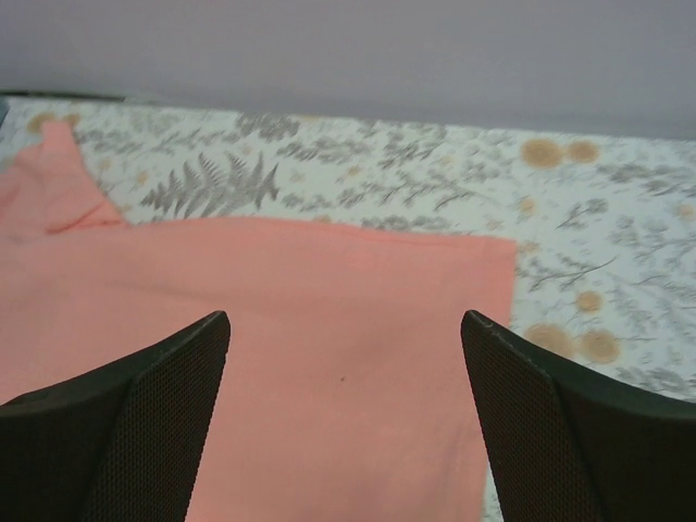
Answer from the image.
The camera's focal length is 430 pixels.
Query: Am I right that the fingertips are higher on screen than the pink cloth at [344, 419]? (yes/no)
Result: Yes
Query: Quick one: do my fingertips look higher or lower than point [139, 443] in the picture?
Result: Higher
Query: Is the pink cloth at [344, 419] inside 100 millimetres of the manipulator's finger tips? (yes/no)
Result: No
